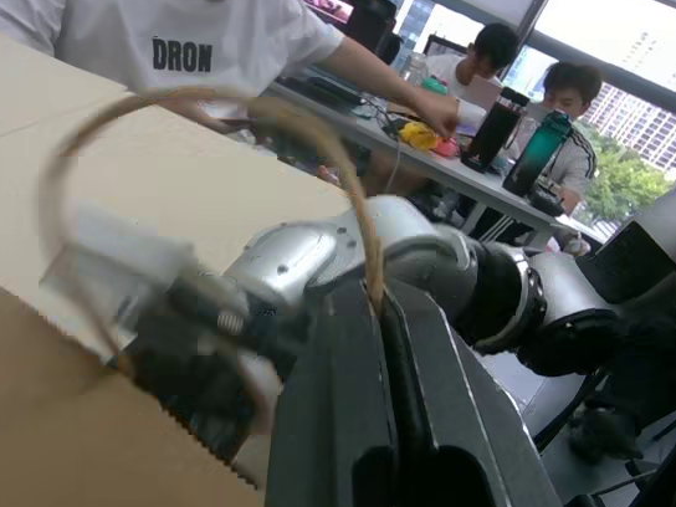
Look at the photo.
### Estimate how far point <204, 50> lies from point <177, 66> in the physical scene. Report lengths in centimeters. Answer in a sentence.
Point <177, 66> and point <204, 50> sit about 6 cm from each other.

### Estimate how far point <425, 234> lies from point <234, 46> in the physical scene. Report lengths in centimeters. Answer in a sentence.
Point <234, 46> and point <425, 234> sit about 79 cm from each other.

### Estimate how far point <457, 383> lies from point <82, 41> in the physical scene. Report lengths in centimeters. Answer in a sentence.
Point <82, 41> and point <457, 383> sit about 91 cm from each other.

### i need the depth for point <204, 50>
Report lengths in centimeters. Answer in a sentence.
In this image, the depth of point <204, 50> is roughly 87 cm.

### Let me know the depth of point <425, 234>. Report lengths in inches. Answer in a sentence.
The range from the camera to point <425, 234> is 10 in.

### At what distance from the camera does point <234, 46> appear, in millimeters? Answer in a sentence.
Point <234, 46> lies at roughly 899 mm from the camera.

